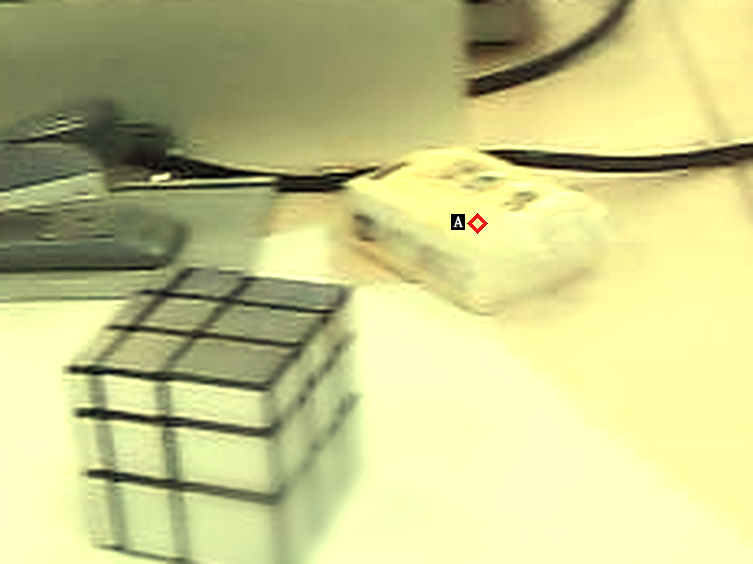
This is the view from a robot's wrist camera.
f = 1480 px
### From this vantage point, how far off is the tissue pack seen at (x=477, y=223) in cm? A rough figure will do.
approximately 50 cm

